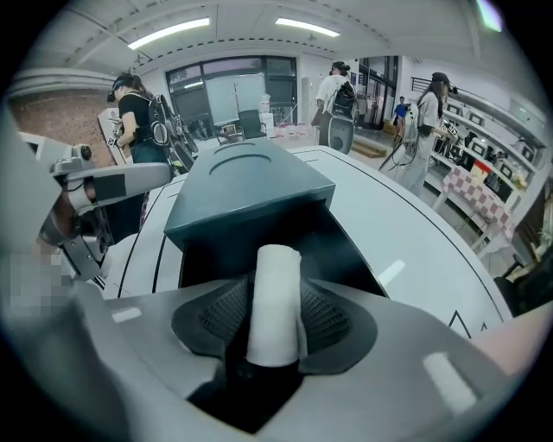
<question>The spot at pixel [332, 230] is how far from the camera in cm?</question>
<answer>10.3</answer>
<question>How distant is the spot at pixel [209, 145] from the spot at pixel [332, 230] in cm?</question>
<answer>402.5</answer>
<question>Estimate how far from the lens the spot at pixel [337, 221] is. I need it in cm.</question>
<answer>9.7</answer>
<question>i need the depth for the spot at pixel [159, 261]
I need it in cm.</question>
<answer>13.8</answer>
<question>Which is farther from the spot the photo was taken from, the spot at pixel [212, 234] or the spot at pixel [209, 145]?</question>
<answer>spot at pixel [209, 145]</answer>
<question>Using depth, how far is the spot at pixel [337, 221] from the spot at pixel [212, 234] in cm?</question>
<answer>9.8</answer>
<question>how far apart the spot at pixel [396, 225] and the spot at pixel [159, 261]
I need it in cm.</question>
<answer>34.0</answer>
